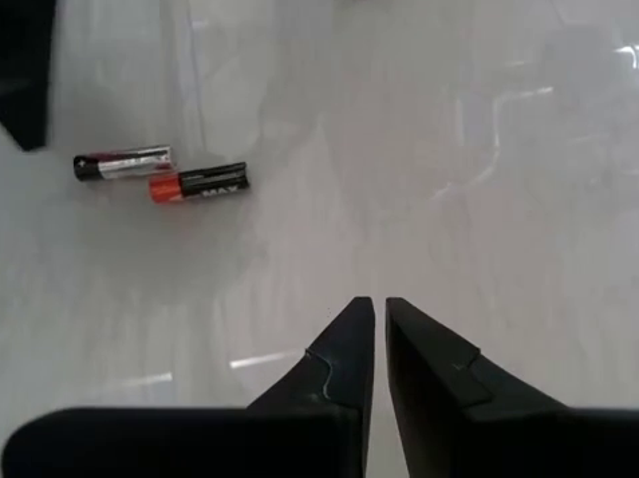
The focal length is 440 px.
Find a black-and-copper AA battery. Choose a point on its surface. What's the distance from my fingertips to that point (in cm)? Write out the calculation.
Where the fingertips would meet: pixel (376, 313), depth ≈ 10.9 cm
Black-and-copper AA battery: pixel (206, 182), depth ≈ 21.9 cm
Ahead = object depth - fingertip depth = 21.9 - 10.9 = 11.0 cm
Right of the fingertips ≈ -7.4 cm
Down from the fingertips ≈ -4.7 cm
Distance = √(ahead² + right² + down²) = √(11.0² + (-7.4)² + (-4.7)²) = 14.1 cm
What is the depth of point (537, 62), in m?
0.26
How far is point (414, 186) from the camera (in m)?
0.23
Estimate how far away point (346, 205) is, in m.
0.23
